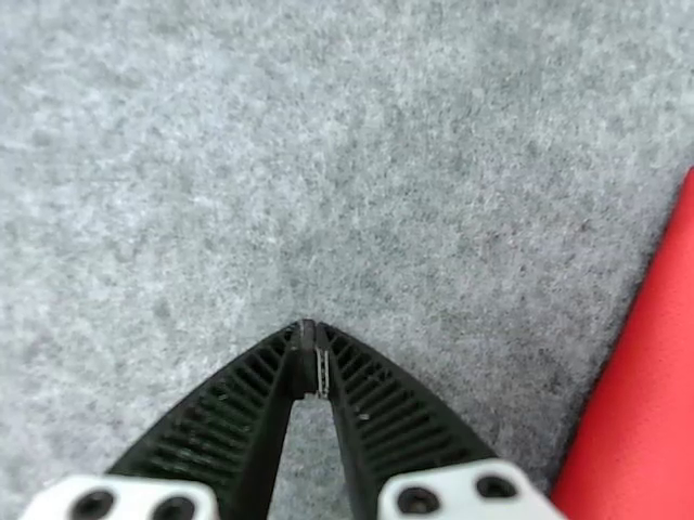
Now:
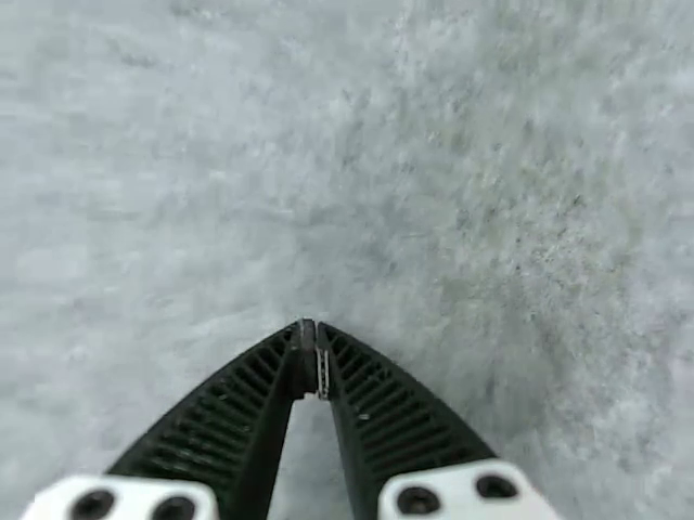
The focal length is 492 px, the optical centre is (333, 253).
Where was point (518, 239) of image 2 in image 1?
[523, 267]
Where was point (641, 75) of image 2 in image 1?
[649, 94]
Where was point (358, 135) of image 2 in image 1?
[352, 157]
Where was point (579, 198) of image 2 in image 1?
[588, 223]
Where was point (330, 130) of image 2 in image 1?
[322, 151]
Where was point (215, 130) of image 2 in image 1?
[201, 152]
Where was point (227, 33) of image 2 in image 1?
[214, 51]
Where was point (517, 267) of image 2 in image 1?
[523, 295]
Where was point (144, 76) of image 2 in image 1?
[128, 96]
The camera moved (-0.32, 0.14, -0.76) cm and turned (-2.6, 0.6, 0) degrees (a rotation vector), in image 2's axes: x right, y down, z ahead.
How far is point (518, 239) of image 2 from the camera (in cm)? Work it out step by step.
In image 1: (523, 267)
Lens distortion: small
Corrected for the turn = (523, 267) rotated by (2.6, -0.6, 0) degrees = (517, 245)
Parallax in y = 245 - 239 = 6 px, too small to triangulate
Depth by eye ~ 14.3 cm
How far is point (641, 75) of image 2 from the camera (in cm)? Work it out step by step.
In image 1: (649, 94)
Lens distortion: small
Corrected for the turn = (649, 94) rotated by (2.6, -0.6, 0) degrees = (647, 70)
Parallax in x = 647 - 641 = 6 px, too small to triangulate
Depth by eye ~ 14.0 cm
